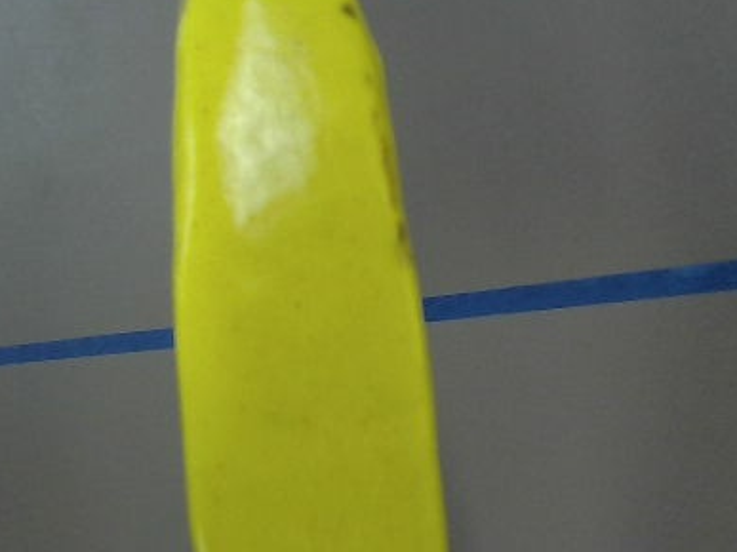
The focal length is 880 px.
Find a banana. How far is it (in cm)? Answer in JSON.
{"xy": [318, 526], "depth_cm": 9.9}
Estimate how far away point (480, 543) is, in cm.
33.5
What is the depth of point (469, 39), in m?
0.352
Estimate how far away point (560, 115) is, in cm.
33.0
